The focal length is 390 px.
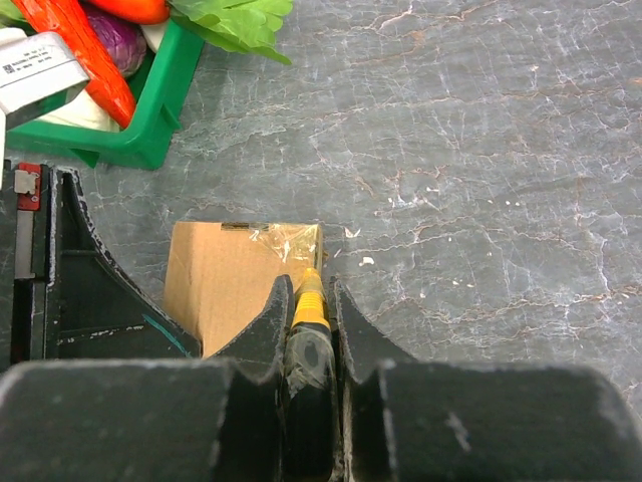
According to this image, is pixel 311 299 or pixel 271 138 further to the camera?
pixel 271 138

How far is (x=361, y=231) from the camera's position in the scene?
296mm

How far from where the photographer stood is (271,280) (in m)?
0.23

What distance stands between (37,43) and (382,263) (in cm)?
23.0

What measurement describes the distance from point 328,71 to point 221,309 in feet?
0.75

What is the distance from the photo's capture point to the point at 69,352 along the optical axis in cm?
17.6

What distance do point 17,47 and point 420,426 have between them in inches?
8.34

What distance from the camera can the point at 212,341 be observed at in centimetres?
22.7

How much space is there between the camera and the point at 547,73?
334 mm

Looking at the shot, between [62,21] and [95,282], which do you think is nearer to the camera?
[95,282]

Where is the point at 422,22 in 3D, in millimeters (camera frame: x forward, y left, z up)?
(355, -95, 200)

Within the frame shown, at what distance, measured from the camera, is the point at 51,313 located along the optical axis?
159mm

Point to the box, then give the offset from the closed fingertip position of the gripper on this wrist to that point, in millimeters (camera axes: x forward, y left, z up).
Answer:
(236, 276), offset (88, 48, -3)

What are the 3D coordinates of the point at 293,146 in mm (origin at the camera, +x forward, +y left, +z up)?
(321, 21, 78)

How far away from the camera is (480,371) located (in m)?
0.03

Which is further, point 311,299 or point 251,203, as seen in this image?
point 251,203

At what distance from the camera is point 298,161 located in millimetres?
316

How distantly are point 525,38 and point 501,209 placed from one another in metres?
0.17
